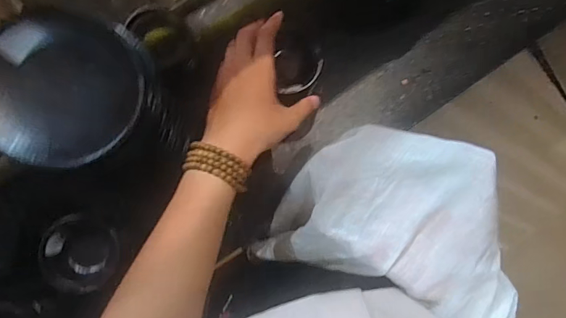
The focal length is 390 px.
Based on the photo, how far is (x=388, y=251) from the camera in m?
0.36

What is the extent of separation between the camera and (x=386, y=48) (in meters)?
0.60

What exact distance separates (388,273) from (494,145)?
1461 millimetres

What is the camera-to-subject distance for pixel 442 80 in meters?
0.57

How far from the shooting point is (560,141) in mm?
1486

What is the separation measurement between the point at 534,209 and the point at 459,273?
1.56 m

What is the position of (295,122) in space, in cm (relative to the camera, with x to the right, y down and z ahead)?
(1.6, -3.9, 42.9)

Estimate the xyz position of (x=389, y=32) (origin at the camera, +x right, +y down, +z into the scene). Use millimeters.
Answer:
(165, -191, 595)

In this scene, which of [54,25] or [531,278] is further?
[531,278]

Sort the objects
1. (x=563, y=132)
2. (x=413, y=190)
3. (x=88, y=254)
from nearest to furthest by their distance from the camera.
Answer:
(x=413, y=190)
(x=88, y=254)
(x=563, y=132)

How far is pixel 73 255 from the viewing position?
17.61 inches

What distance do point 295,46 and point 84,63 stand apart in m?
0.33

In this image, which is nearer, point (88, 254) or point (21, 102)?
point (21, 102)

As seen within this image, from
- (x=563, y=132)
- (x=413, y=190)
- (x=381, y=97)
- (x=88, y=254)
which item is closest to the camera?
(x=413, y=190)

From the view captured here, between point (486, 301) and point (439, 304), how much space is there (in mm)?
44

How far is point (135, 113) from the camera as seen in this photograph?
36.3 cm

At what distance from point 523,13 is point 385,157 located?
417 millimetres

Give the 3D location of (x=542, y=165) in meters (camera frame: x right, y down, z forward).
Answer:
(1.088, 0.025, 1.538)

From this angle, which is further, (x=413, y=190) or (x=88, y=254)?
(x=88, y=254)

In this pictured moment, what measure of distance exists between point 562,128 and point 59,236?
171.3 cm

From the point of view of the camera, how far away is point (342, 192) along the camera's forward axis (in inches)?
14.74

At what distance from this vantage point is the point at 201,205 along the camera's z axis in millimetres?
362

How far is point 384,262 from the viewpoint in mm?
365
